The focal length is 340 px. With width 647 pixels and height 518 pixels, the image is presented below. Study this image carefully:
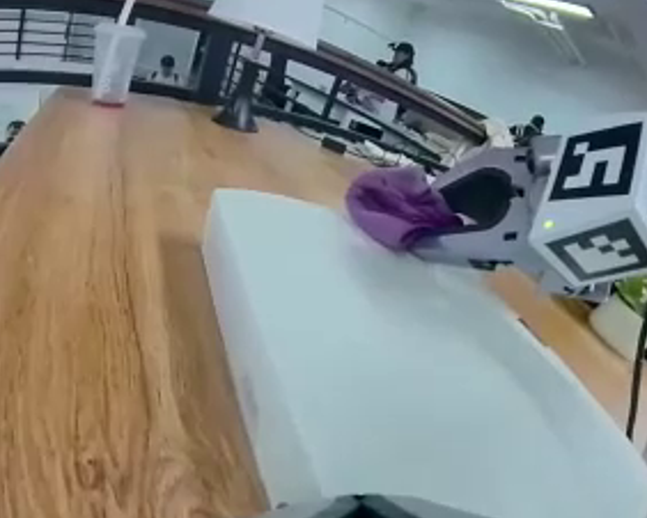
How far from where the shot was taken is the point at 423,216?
0.893 ft

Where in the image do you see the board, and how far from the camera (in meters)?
[382,351], 0.161 meters

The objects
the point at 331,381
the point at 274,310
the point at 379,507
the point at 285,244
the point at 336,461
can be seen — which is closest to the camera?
the point at 379,507

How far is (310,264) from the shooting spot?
0.206 meters

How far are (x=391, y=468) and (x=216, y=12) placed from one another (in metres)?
0.747

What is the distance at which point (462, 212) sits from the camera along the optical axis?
0.301 meters

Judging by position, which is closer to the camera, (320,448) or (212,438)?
(320,448)

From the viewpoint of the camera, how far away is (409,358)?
163mm

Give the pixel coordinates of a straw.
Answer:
(129, 3)

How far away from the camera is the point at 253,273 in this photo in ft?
0.587

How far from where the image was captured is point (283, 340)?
14.9cm

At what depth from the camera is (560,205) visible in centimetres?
17.3

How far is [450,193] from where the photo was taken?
11.42 inches

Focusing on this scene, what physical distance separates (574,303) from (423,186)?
591mm

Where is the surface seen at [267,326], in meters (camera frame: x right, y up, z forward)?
(-0.026, -0.030, 0.153)

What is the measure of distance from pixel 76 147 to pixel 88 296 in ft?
0.924

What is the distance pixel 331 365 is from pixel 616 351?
0.656 metres

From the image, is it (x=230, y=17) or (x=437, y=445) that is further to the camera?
(x=230, y=17)

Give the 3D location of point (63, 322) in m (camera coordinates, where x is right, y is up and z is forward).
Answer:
(-0.156, -0.032, 0.181)
